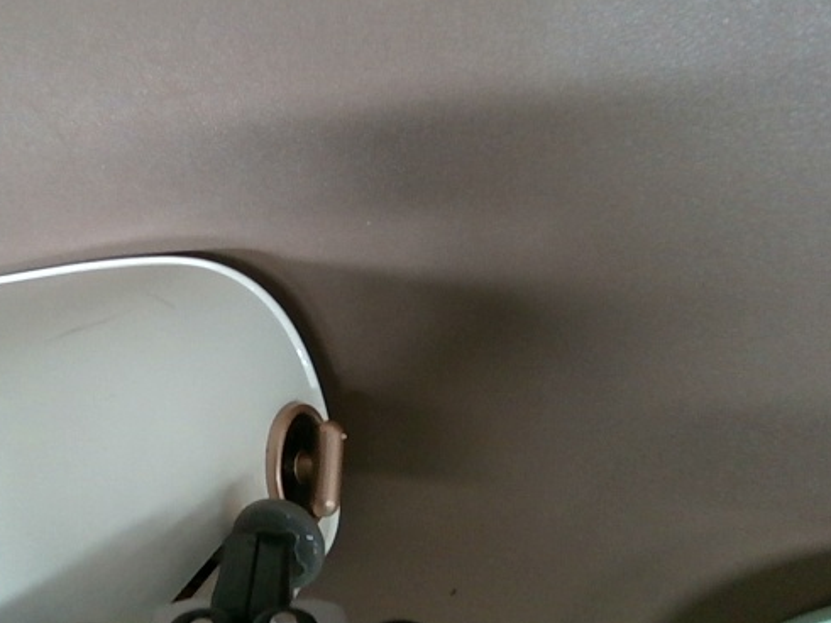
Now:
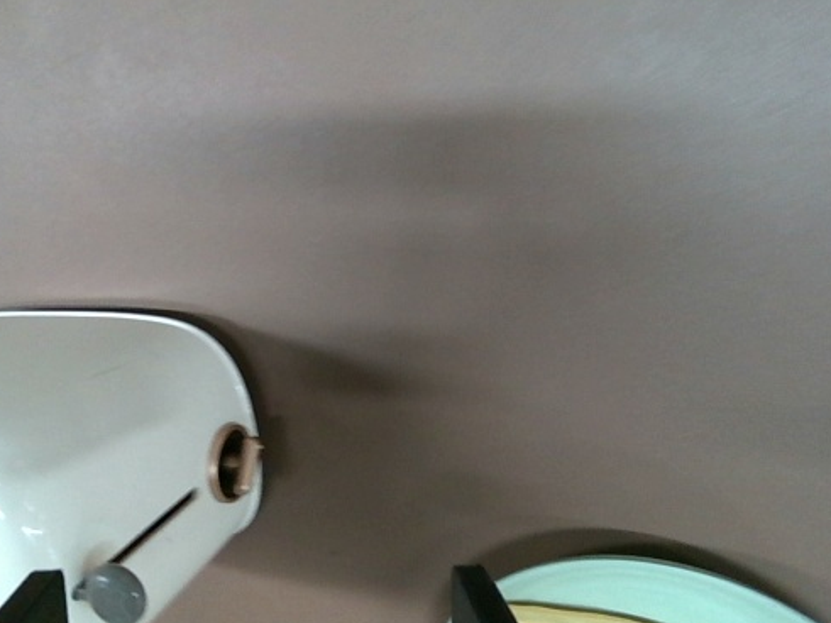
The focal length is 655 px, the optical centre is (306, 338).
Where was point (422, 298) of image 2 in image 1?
[593, 168]
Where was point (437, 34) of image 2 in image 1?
out of view
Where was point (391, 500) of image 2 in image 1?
[549, 505]
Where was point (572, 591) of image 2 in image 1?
out of view
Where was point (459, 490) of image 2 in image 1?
[667, 481]
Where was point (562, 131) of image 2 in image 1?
out of view
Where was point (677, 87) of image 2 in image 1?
out of view
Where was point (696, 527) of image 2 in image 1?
out of view
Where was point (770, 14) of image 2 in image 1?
out of view
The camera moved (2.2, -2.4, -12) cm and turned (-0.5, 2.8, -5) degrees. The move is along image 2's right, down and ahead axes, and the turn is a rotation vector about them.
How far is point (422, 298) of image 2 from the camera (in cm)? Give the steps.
Match in image 1: (593, 168)
Lens distortion: small
Without the rotation = (593, 168) rotated by (0.5, -2.8, 5) degrees = (570, 189)
Shift in x = 570 - 422 = 148 px
Pixels from centre = 570 - 306 = 264 px
Depth = (focal length * move right - pixels from centre * move ahead) / shift = (655 * 2.2 - 264 * (-12)) / 148 = (1441 - (-3168)) / 148 = 4609 / 148 = 31.1 cm
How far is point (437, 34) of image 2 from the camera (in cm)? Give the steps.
Match in image 1: out of view, so can't triangulate
Estimated depth ≈ 27.0 cm
